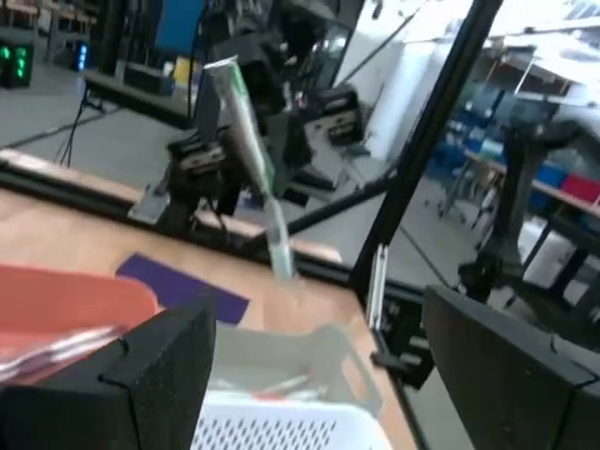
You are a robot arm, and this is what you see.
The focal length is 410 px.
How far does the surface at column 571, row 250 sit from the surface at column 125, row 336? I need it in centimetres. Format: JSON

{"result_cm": 407.0}

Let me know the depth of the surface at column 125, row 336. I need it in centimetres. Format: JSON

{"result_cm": 7.4}

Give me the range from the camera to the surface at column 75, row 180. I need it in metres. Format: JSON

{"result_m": 0.758}

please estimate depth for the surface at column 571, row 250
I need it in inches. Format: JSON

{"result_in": 135.3}

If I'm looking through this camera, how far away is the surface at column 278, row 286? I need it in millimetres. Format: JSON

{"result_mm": 702}

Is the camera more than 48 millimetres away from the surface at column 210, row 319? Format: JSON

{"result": true}

